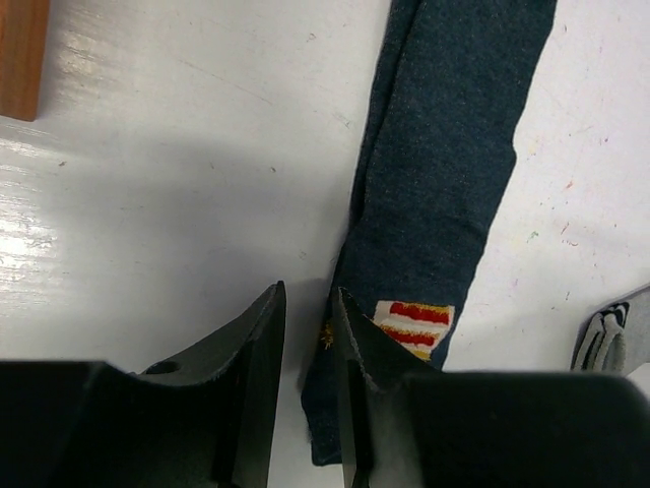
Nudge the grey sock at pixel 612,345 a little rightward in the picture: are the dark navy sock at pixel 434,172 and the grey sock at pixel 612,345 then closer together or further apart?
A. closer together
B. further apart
B. further apart
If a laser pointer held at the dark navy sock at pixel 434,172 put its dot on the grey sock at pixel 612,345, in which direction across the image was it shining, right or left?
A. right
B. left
A. right
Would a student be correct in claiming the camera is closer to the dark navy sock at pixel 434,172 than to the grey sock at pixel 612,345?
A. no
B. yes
B. yes
